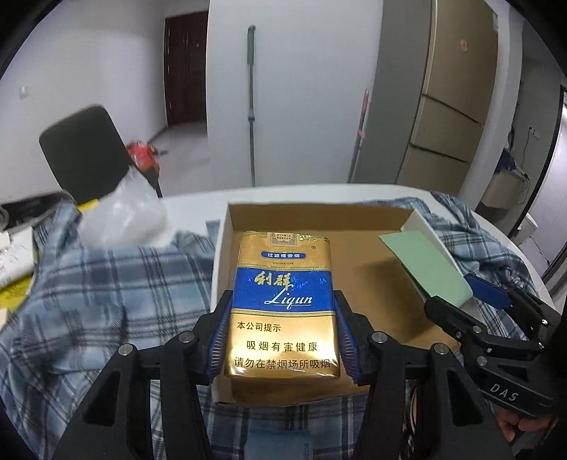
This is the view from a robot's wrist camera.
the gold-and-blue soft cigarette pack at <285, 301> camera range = 4in
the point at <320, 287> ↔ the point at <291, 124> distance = 48in
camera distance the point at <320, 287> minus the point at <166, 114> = -112in
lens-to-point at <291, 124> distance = 44in
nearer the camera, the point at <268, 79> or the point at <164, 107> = the point at <268, 79>
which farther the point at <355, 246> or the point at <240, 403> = the point at <355, 246>
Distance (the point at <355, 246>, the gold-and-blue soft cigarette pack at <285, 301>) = 6in
